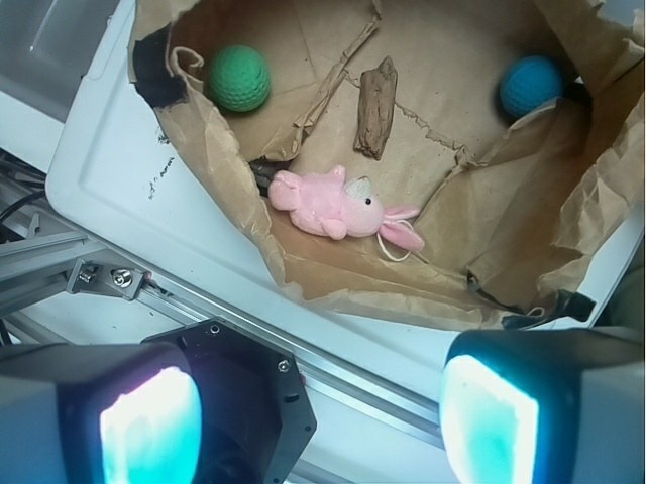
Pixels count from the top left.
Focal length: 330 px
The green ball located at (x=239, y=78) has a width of 3.8 cm.
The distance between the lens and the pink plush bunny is 21.4 cm.
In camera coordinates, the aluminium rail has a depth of 20.6 cm.
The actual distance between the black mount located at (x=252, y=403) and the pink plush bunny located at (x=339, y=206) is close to 14.6 cm.
